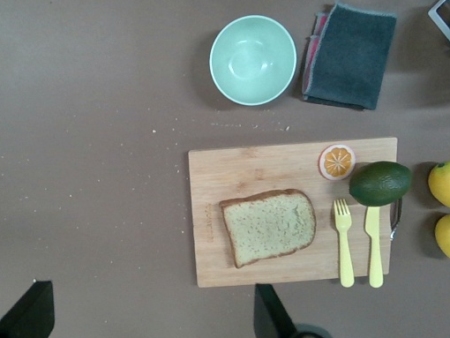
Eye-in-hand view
[request] Of the two upright gridlines in a rule-of-thirds overlay, which one, right or left, is more distant from the orange slice at pixel x=337, y=161?
[reply] left
[request] With the camera held level facing south, which way from centre lies the orange slice at pixel x=337, y=161, west or east?
[reply] west
